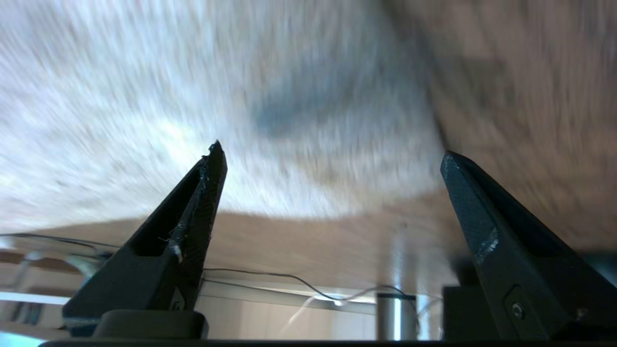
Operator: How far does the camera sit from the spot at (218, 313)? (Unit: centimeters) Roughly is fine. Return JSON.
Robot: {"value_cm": 189}
